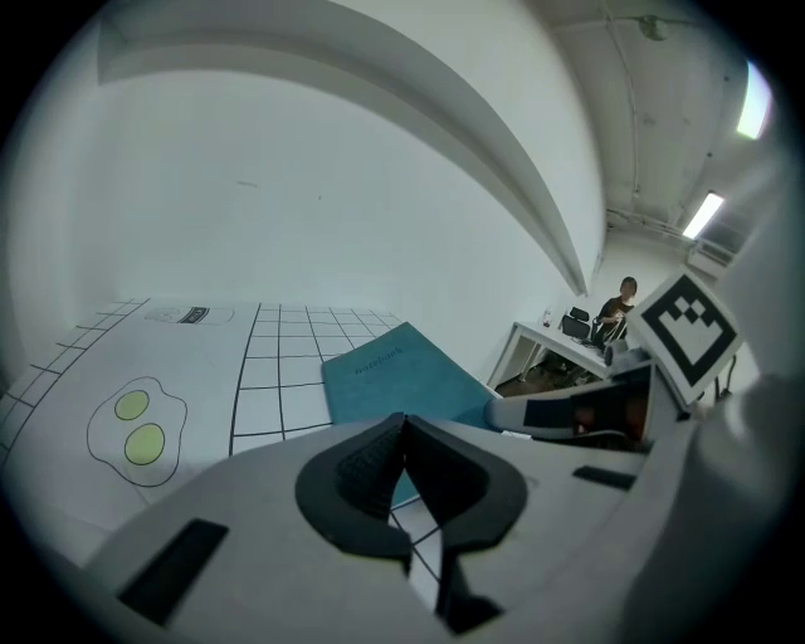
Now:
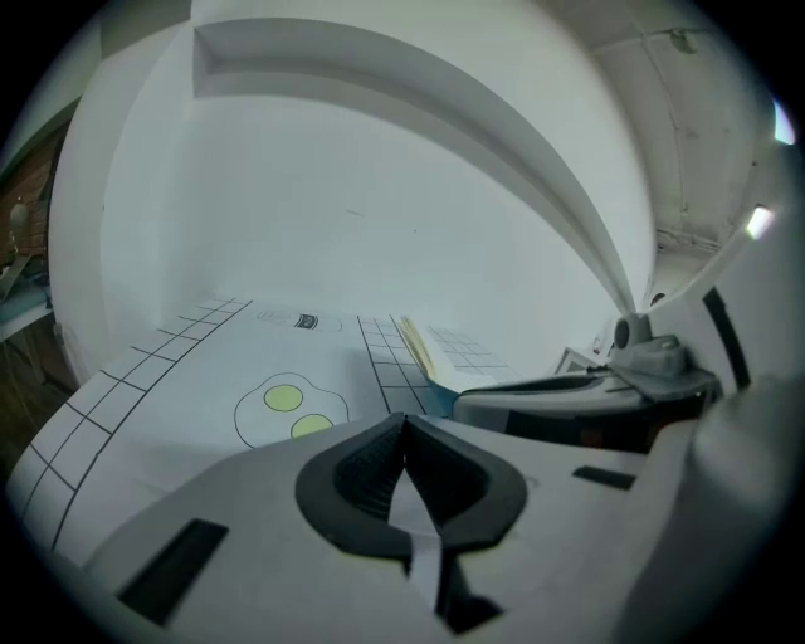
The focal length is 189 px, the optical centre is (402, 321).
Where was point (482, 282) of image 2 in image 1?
[409, 255]
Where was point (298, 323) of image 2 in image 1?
[184, 318]
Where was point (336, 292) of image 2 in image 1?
[232, 278]
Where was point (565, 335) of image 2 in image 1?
[512, 310]
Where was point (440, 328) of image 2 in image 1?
[364, 311]
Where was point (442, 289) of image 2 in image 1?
[360, 266]
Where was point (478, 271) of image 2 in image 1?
[403, 243]
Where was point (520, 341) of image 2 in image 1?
[462, 319]
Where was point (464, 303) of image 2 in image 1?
[390, 280]
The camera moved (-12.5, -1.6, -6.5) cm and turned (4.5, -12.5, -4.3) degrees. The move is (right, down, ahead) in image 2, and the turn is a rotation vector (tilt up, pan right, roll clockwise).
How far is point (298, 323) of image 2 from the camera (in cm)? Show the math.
In image 1: (184, 318)
Lens distortion: too large to triangulate
Estimated depth ≈ 39.4 cm
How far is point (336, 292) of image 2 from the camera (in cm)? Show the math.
In image 1: (232, 278)
Lens distortion: too large to triangulate
Estimated depth ≈ 51.2 cm
